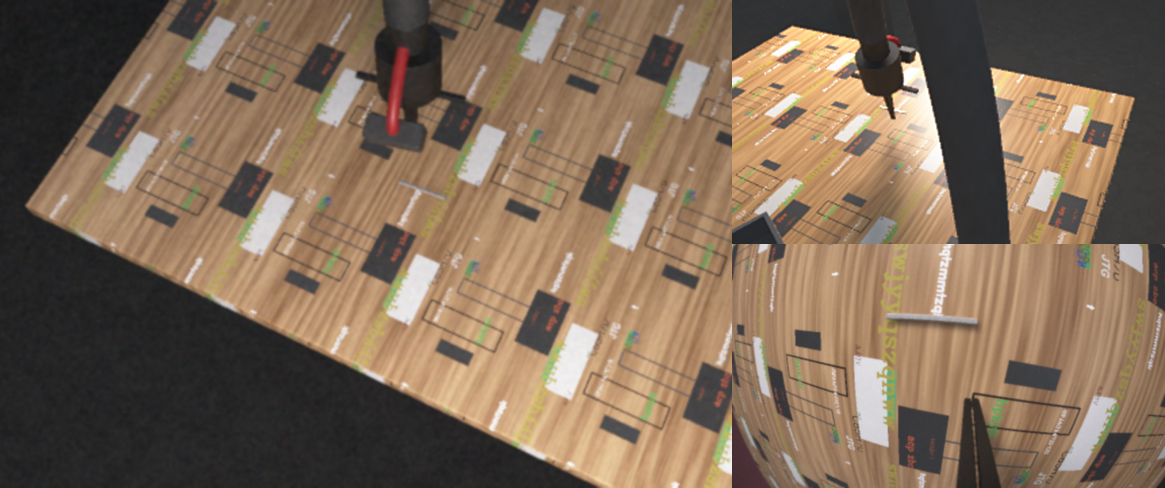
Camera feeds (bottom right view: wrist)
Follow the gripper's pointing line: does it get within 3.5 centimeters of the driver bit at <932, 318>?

no

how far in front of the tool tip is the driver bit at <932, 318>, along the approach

approximately 28 millimeters

